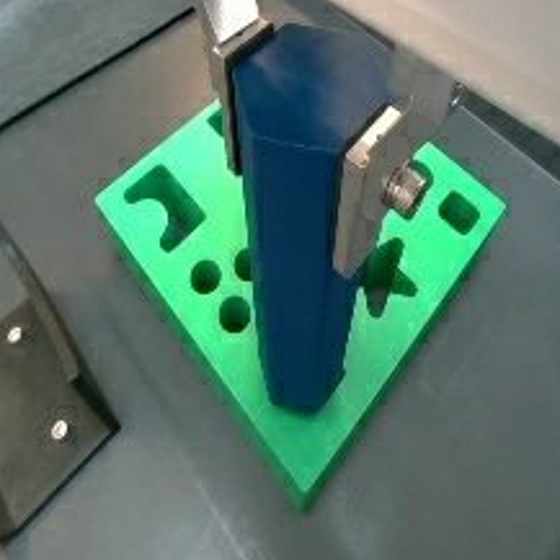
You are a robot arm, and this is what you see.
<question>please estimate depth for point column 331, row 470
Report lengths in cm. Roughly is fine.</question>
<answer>About 26 cm.</answer>
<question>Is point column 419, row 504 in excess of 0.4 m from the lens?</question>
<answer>no</answer>
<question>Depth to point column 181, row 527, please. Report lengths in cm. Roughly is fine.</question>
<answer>Roughly 26 cm.</answer>
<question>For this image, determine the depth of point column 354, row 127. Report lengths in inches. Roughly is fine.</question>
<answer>About 5 in from the camera.</answer>
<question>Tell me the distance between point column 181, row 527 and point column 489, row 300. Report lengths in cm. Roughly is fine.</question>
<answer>Approximately 27 cm.</answer>
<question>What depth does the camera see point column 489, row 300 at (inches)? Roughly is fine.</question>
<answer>Point column 489, row 300 sits about 13 in away.</answer>
